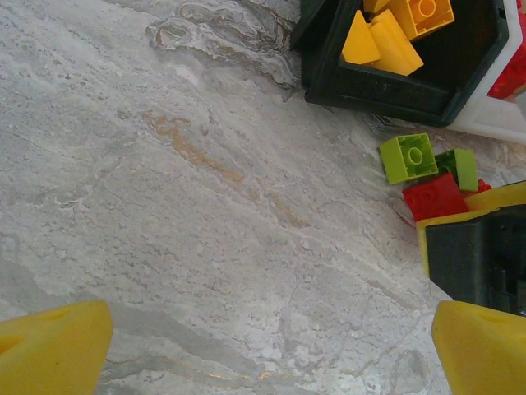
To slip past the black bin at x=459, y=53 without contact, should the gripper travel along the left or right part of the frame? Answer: left
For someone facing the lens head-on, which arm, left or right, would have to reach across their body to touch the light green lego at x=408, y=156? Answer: right
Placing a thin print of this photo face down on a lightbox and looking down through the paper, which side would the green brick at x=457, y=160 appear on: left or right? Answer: left
